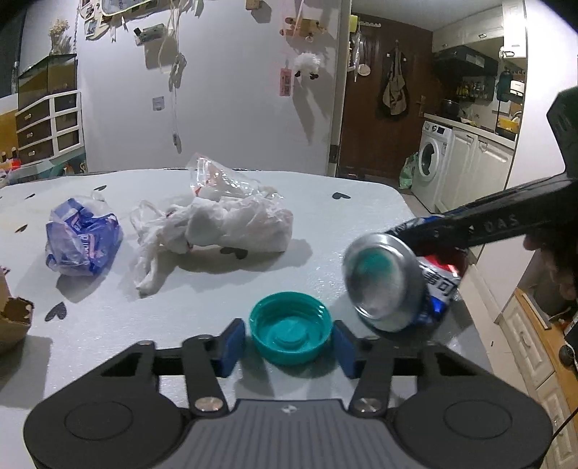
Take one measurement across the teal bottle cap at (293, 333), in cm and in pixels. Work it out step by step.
Real size ≈ 4.5 cm
Edges: (285, 291), (299, 365)
Size in the image = √((299 - 285)² + (365 - 291)²) = 75 px
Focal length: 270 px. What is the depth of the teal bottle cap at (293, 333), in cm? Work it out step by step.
Depth = focal length · real size / size in the image = 270 · 4.5 / 75 = 16.2 cm
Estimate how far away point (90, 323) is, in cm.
16.0
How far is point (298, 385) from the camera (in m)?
0.141
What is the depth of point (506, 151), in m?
1.088
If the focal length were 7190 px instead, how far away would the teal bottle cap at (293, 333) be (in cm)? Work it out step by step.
Depth = focal length · real size / size in the image = 7190 · 4.5 / 75 = 431.4 cm
